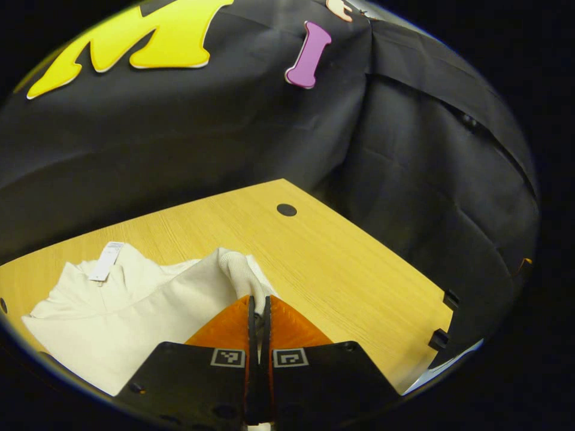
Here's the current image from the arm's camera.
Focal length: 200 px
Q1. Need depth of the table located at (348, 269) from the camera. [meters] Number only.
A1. 0.387

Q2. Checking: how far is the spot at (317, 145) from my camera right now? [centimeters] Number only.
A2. 71.3

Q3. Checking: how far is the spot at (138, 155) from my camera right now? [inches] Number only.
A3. 10.9

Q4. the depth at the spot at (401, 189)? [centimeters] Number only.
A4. 66.9

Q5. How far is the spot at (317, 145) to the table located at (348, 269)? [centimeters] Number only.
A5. 55.2

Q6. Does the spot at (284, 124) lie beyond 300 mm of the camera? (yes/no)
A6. Yes.

